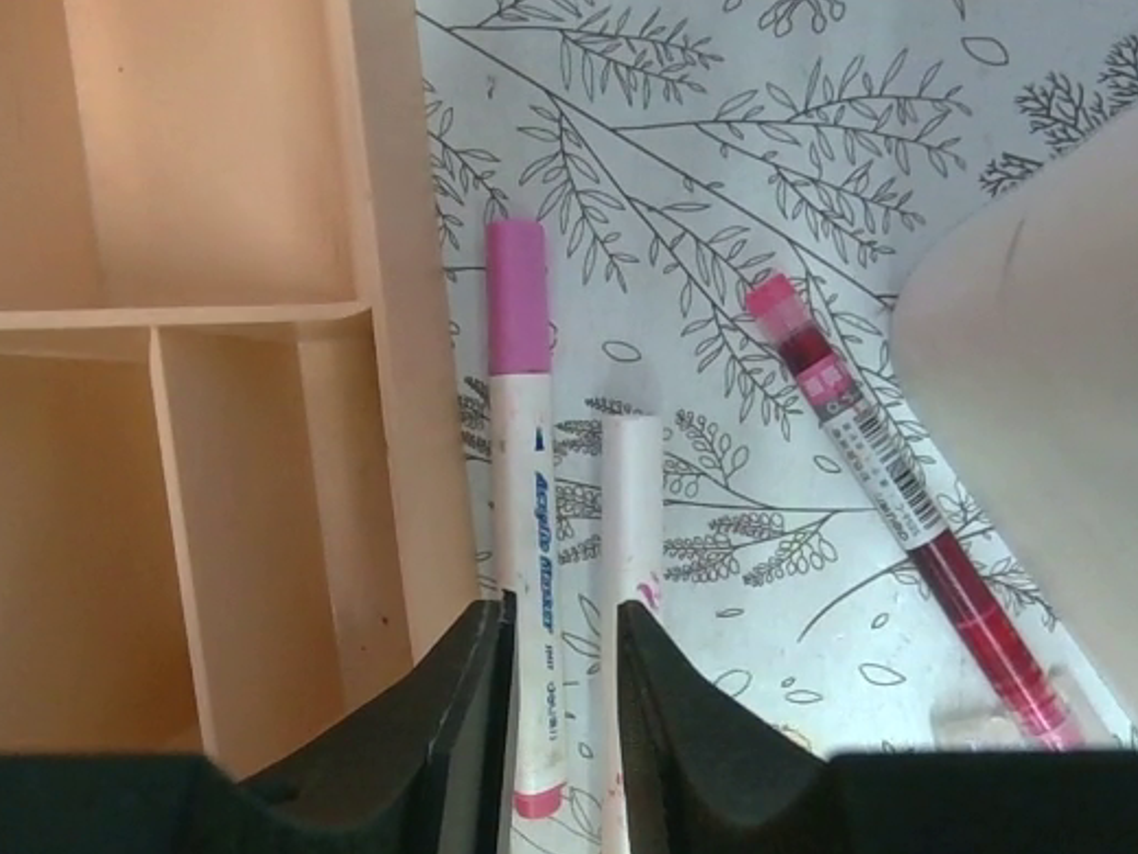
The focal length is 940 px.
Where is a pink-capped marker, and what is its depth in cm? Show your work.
Location: (515, 235)
Endpoints: (515, 219), (535, 817)
Span in the image = √((535 - 515)² + (817 - 219)²) = 598 px
Physical span ≈ 12.2 cm
Distance = focal length × physical span / span in the image = 940 × 12.2 / 598 = 19.2 cm
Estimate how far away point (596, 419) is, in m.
0.20
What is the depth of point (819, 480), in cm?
19.0
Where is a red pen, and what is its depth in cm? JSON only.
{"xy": [869, 443], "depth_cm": 17.8}
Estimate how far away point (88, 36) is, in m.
0.20
